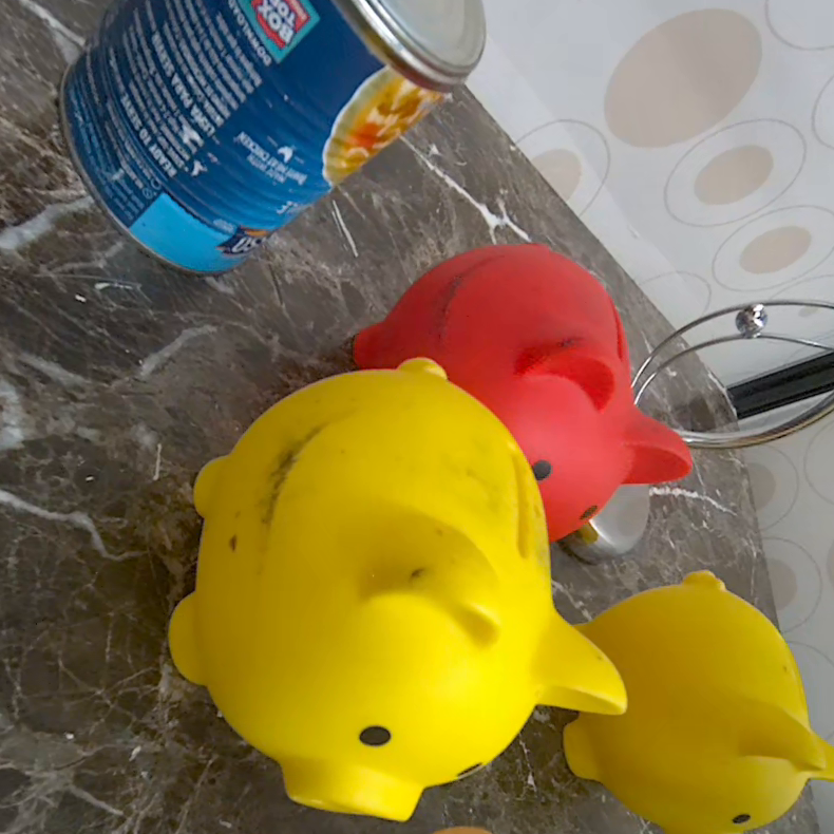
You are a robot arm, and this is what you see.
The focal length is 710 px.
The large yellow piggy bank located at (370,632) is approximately 9.9 centimetres in width.
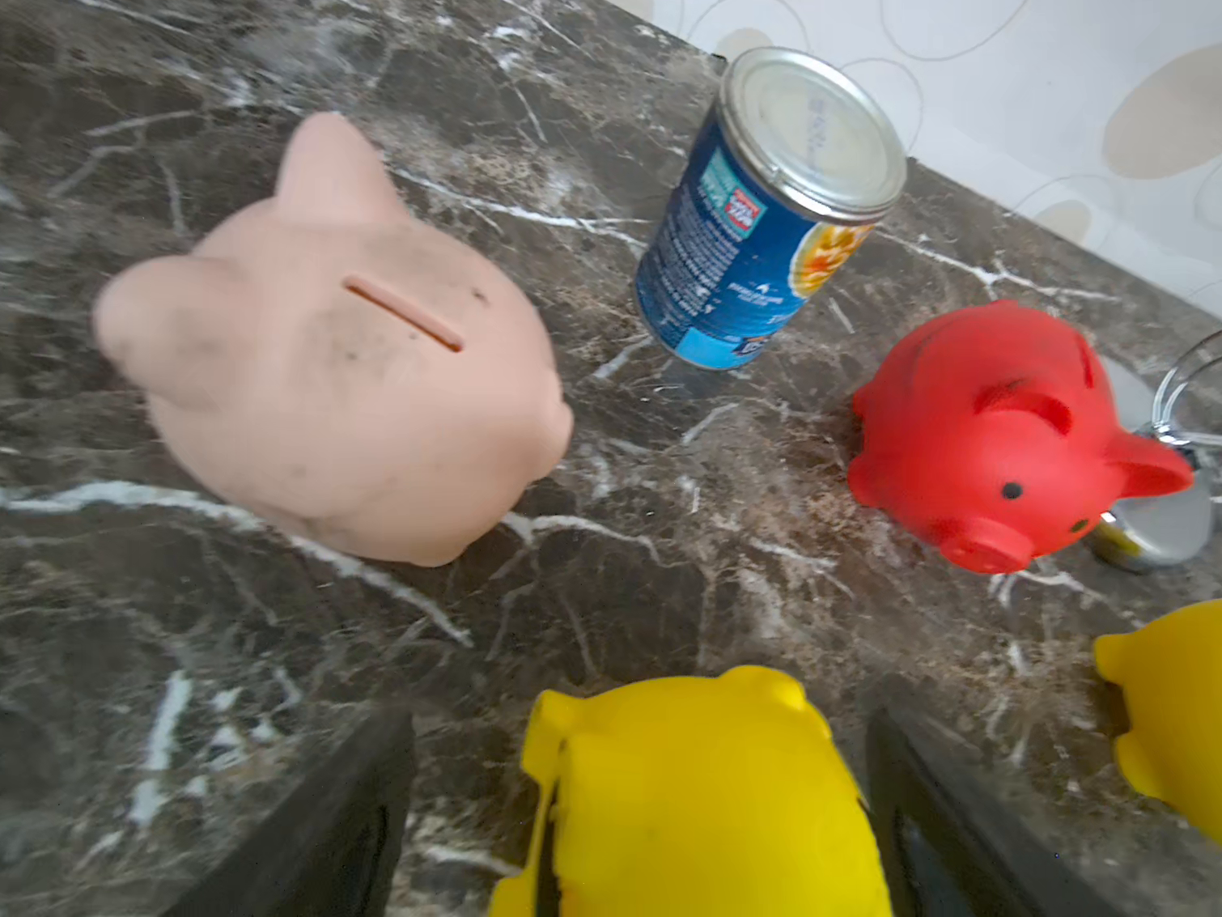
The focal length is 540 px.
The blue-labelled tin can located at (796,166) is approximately 7.6 centimetres in width.
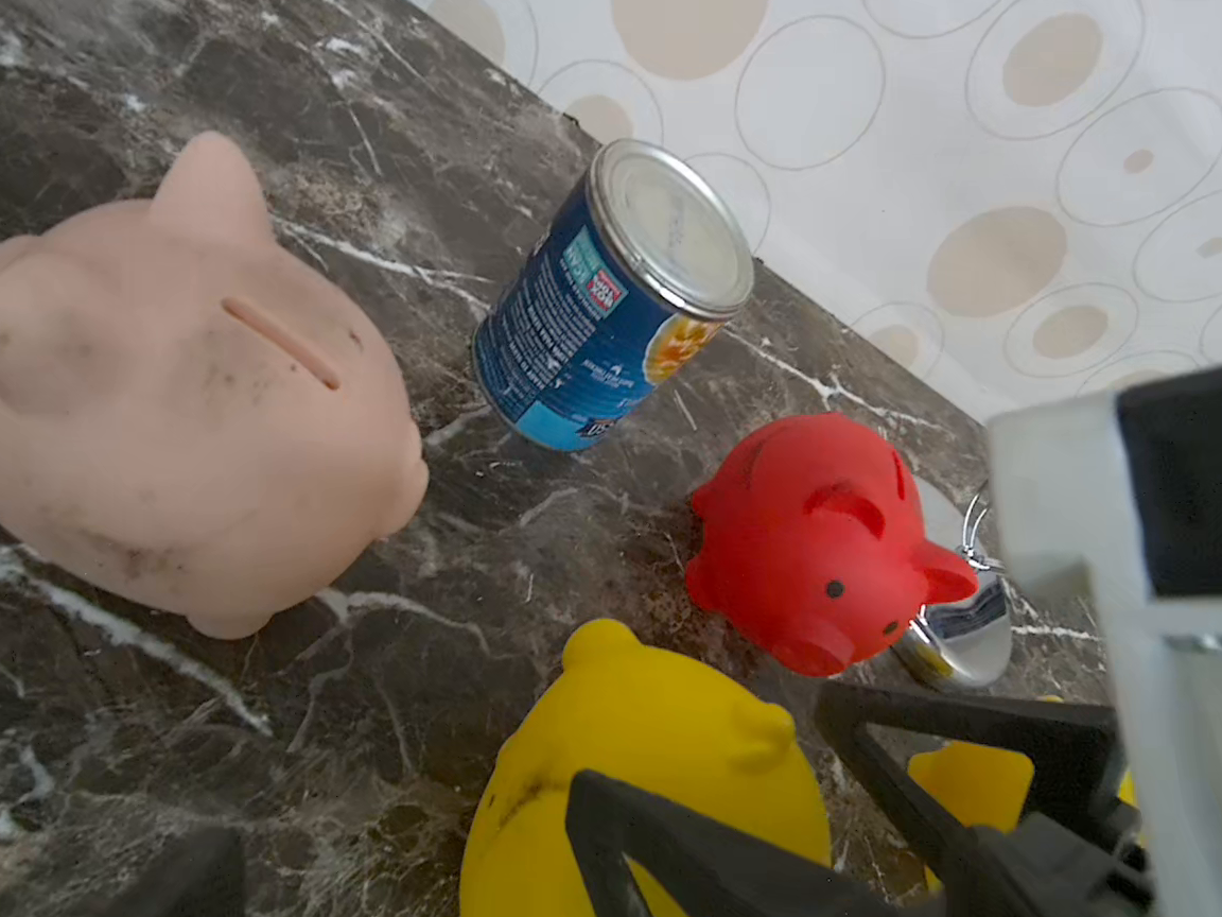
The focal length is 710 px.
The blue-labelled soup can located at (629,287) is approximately 7.8 centimetres in width.
